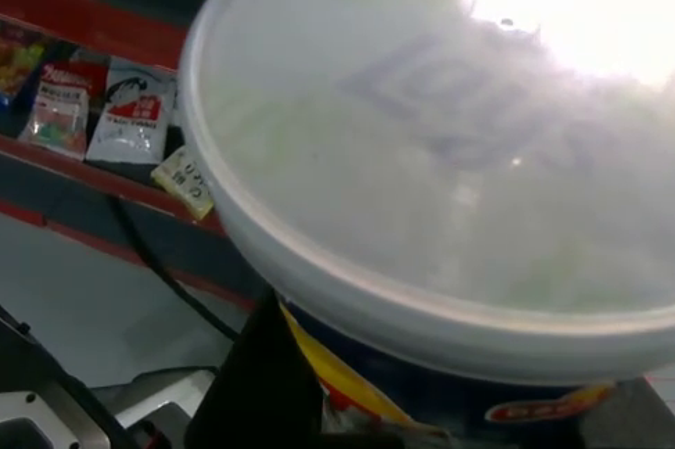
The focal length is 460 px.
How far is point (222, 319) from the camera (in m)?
1.149
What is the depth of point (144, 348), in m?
1.134
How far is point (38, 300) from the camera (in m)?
1.169
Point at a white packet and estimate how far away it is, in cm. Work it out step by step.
Position in the image: (132, 126)
Edge pixels: (104, 109), (167, 126)
Apparent size = sqrt((167 - 104)^2 + (126 - 109)^2) = 65 px
Real size: about 11.4 cm
Distance = focal length * real size / apparent size = 460 * 11.4 / 65 = 80.7 cm
